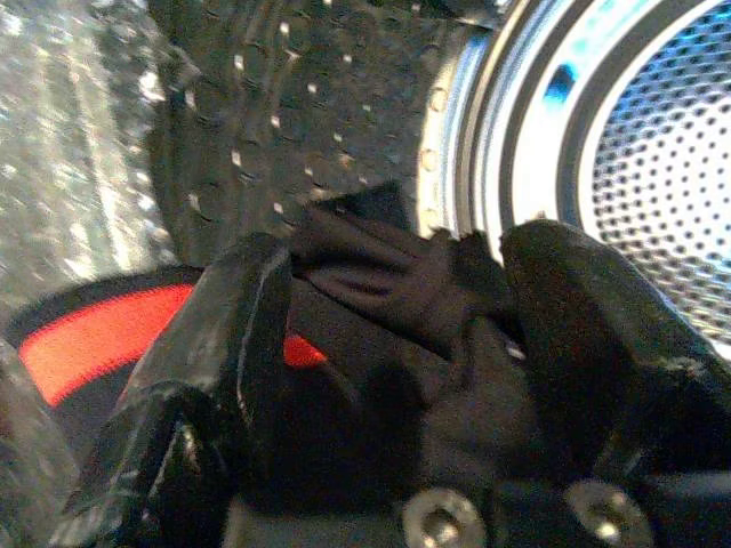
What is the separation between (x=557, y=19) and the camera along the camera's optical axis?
392 millimetres

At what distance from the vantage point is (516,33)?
40.7 cm

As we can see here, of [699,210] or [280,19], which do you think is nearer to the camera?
[280,19]

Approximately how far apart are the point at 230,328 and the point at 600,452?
0.06 meters

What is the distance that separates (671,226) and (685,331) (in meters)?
0.44

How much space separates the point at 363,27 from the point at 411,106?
93mm

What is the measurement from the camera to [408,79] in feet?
1.38

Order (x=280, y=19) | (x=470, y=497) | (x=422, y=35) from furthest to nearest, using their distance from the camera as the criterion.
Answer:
(x=422, y=35)
(x=280, y=19)
(x=470, y=497)

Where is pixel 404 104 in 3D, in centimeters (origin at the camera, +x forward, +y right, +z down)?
(43.1, 3.6, -15.3)

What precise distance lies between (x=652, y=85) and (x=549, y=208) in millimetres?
136

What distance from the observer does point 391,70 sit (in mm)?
405

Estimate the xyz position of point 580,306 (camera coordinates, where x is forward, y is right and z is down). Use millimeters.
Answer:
(70, 32, 6)

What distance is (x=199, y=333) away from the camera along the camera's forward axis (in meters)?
0.06

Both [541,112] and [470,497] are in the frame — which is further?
[541,112]

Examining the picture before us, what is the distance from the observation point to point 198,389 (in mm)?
56

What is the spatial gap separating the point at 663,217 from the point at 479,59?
22.5 cm

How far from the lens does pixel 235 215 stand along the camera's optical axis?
26.6cm

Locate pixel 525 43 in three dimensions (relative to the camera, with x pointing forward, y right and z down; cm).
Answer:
(41.0, 14.2, -20.0)

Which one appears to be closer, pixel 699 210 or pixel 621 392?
pixel 621 392

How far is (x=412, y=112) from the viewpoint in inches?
17.36

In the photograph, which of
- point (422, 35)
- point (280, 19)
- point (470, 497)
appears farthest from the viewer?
point (422, 35)

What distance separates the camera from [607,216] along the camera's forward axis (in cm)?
44.8
